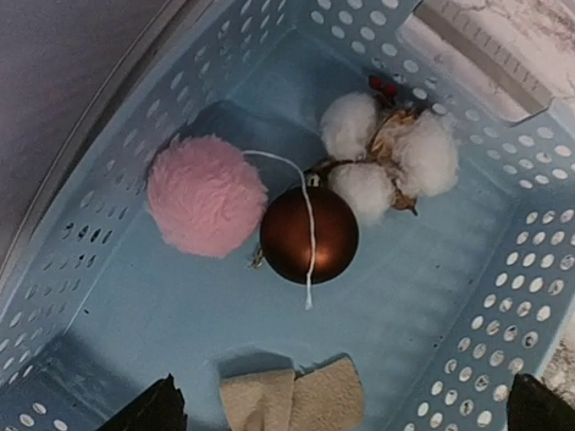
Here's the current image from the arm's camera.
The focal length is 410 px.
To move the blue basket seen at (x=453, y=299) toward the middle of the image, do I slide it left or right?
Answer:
Left.
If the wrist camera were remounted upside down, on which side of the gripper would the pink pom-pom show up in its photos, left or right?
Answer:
Right.
